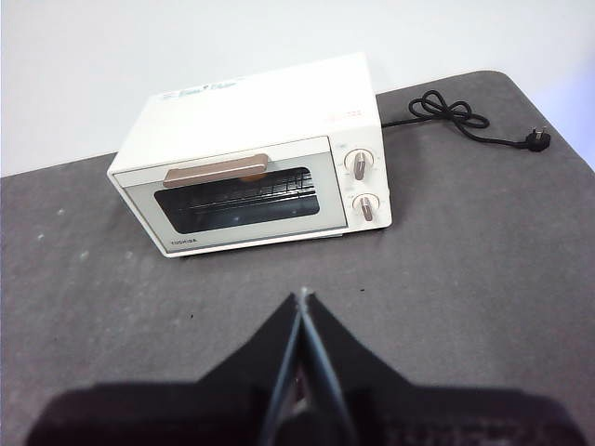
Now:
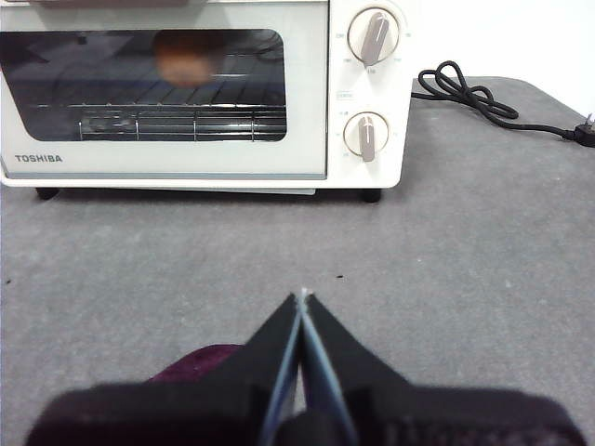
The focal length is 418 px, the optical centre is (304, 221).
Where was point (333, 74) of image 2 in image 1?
[340, 181]
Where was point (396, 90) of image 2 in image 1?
[378, 182]
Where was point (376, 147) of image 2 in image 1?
[372, 211]
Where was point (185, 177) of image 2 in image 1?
[265, 238]
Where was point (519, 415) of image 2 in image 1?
on the gripper
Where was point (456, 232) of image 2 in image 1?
[430, 248]
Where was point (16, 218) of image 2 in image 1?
[177, 274]
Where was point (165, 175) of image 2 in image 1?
[254, 239]
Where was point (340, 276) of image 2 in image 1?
[362, 289]
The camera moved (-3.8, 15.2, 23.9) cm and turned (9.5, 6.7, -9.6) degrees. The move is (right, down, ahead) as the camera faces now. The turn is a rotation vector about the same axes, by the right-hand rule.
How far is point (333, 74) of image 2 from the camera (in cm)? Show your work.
Same point in image 1: (340, 181)
Lens distortion: small
With the camera's turn undone = (340, 181) rotated by (-9.5, -6.7, 9.6) degrees = (291, 253)
Parallax in y = 253 - 74 = 179 px
Pixels from centre = 253 - 221 = 32 px
Depth = (focal length * move down - pixels from centre * move ahead) / parallax = (418 * 15.2 - 32 * 23.9) / 179 = (6353.6 - 764.8) / 179 = 5588.8 / 179 = 31.2 cm
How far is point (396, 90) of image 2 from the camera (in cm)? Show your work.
Same point in image 1: (378, 182)
Lens distortion: small
With the camera's turn undone = (378, 182) rotated by (-9.5, -6.7, 9.6) degrees = (328, 260)
Parallax in y = 260 - 90 = 170 px
Pixels from centre = 260 - 221 = 39 px
Depth = (focal length * move down - pixels from centre * move ahead) / parallax = (418 * 15.2 - 39 * 23.9) / 170 = (6353.6 - 932.1) / 170 = 5421.5 / 170 = 31.9 cm
